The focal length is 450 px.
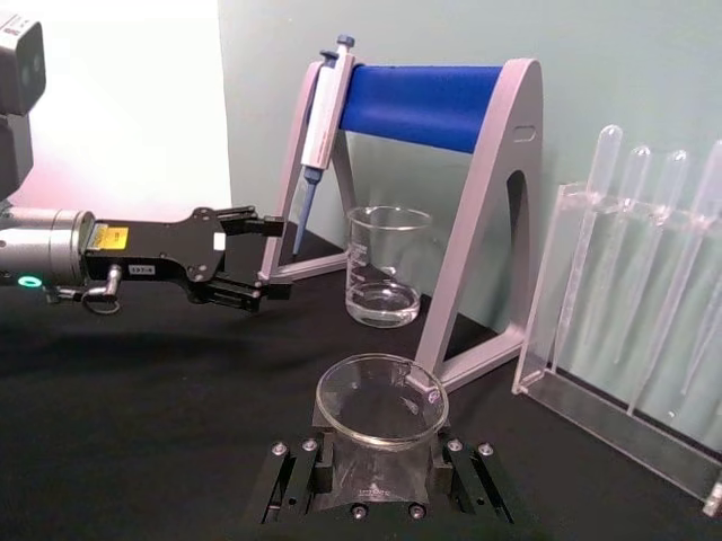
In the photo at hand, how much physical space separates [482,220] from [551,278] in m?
0.084

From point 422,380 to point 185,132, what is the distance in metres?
0.993

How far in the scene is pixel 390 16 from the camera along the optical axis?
0.536 m

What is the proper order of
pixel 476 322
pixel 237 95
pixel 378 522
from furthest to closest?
pixel 237 95 → pixel 476 322 → pixel 378 522

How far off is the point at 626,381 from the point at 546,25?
1.051 ft

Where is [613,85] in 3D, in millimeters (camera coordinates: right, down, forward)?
(205, -149, 353)

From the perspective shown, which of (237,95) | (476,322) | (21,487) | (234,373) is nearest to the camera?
(21,487)

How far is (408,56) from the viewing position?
526 millimetres

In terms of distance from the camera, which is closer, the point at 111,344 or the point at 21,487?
the point at 21,487

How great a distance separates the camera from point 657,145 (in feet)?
1.106

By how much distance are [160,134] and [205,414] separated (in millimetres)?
807

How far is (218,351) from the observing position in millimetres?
431

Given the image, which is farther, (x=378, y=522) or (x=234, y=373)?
(x=234, y=373)

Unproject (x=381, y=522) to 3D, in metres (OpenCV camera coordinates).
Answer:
(0.005, 0.057, 0.099)

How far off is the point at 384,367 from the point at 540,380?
29.7 centimetres

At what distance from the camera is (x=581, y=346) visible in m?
0.412

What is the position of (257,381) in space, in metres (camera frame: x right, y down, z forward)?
(-0.089, 0.098, 0.392)

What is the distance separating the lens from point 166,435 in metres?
0.327

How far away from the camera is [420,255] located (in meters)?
0.480

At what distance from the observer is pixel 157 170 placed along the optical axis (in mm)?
993

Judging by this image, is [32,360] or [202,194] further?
[202,194]

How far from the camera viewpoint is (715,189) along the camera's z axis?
0.268m

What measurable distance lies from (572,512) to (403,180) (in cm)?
41.2
